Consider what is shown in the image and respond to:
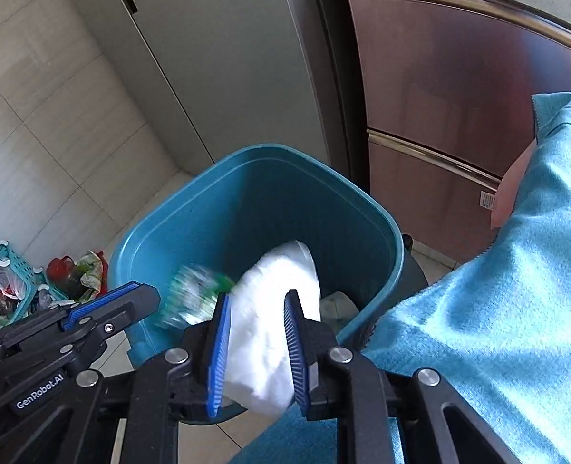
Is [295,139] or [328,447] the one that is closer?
[328,447]

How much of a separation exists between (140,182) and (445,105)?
4.261 feet

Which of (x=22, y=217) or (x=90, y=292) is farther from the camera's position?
(x=90, y=292)

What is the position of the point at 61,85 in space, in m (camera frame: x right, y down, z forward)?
(-0.844, -0.572, 0.772)

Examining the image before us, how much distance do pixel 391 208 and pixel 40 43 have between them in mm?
1335

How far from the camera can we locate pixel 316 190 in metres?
0.243

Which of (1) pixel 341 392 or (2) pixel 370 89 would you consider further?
(2) pixel 370 89

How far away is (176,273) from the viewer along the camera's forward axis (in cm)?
28.9

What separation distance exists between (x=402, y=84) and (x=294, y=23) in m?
0.219

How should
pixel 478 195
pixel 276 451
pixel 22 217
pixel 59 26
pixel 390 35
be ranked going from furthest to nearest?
pixel 22 217 > pixel 59 26 > pixel 478 195 > pixel 390 35 > pixel 276 451

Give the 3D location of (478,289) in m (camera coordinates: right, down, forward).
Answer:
(0.081, 0.024, 0.102)

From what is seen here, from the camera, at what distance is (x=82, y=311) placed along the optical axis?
5.14 inches

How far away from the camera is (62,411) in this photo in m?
0.046

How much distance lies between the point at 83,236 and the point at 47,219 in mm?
210

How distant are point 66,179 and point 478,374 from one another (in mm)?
1354

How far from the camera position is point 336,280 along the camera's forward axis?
30.0 cm

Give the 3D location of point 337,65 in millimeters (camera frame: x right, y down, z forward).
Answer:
(107, -317, 492)

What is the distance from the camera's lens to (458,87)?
0.379 m

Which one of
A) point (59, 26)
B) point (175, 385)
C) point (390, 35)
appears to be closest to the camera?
point (175, 385)

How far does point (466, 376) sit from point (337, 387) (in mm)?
52

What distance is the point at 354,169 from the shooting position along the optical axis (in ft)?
2.297

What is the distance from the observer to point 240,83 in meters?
0.583

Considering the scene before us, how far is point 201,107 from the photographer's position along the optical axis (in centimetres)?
76.6
